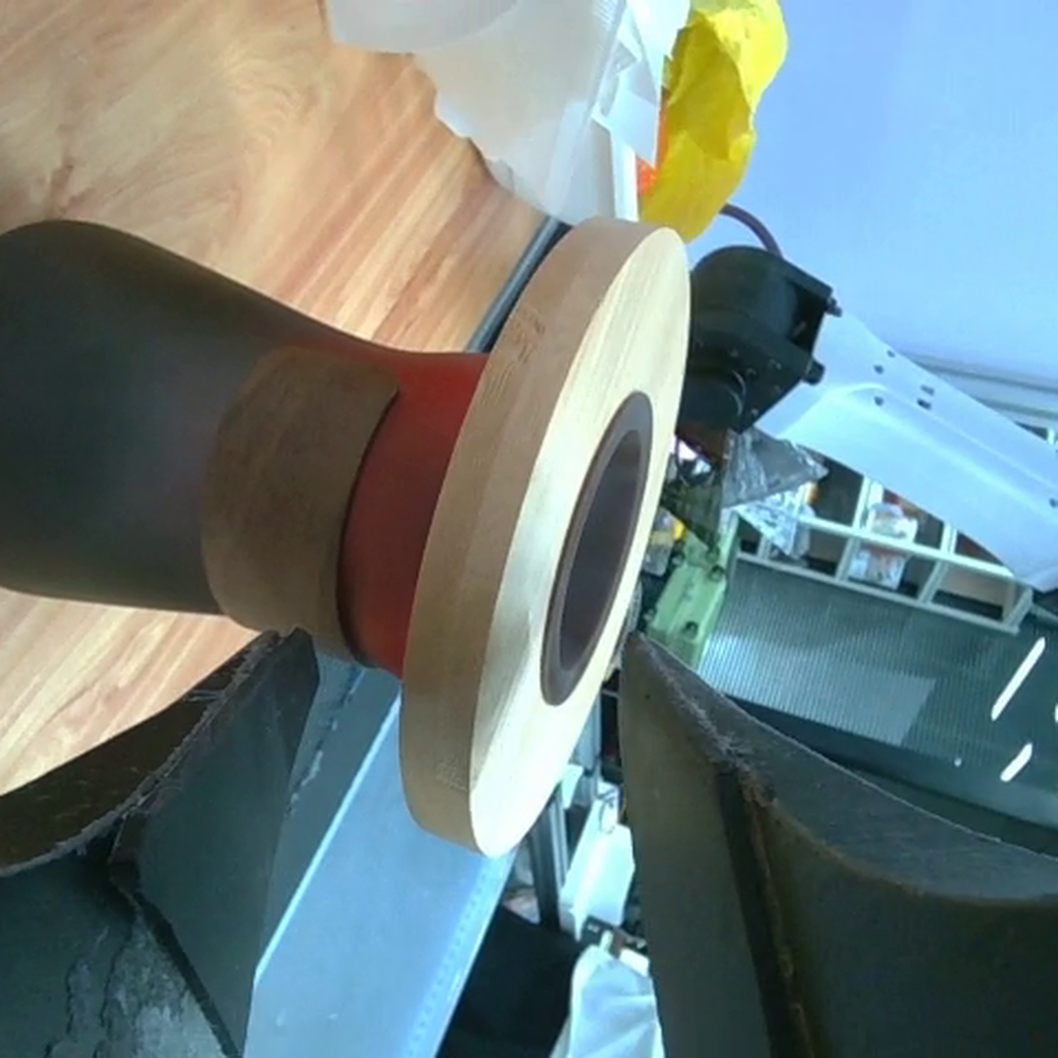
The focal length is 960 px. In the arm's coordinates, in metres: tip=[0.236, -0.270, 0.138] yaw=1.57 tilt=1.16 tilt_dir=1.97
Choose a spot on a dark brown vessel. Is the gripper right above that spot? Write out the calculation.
Dark brown vessel: at (65, 441)
Spot straight below the gripper: (455, 649)
Offset right in the image ≈ 0.015 m (measured parallel to the ground, though from here the point appears left of the landing spot)
Offset up in the image ≈ 0.010 m
Image right, in the arm's axes = (cos(yaw), sin(yaw)) = (cos(1.57), sin(1.57)) = (0.001, 1.000)
Image up, in the arm's axes = (-sin(yaw), cos(yaw)) = (-1.000, 0.001)
Move = offset right × image right + offset up × image up = 0.015 × (0.001, 1.000) + 0.010 × (-1.000, 0.001) = (-0.010, 0.015) m
New position = tip + move = (0.236, -0.270) + (-0.010, 0.015) = (0.226, -0.255) m
Length of the move = √((-0.010)² + 0.015²) = 0.018 m
Lined up (within 0.02 m)? 0.018 < 0.02, so yes
